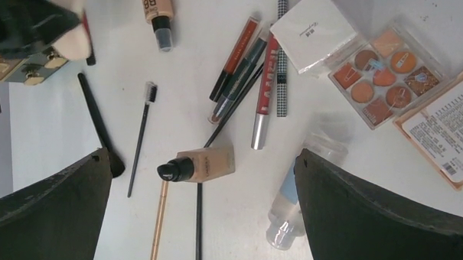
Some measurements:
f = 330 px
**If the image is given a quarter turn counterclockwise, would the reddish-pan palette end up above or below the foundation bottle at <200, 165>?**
above

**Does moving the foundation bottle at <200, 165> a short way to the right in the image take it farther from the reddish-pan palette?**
no

